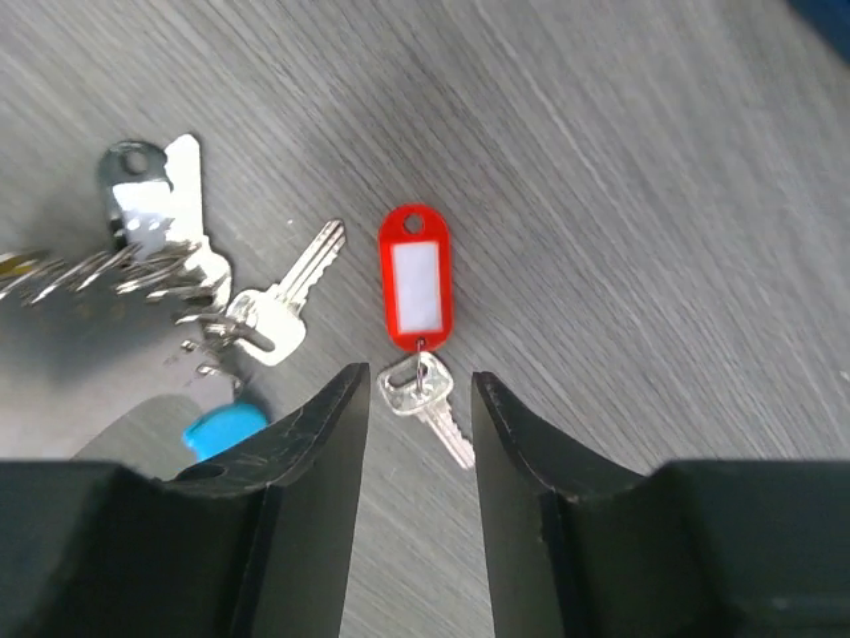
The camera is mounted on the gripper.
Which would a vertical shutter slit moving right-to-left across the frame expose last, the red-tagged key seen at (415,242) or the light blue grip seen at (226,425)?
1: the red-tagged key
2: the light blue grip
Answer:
2: the light blue grip
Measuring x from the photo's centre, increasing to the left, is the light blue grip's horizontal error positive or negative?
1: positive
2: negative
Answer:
1: positive
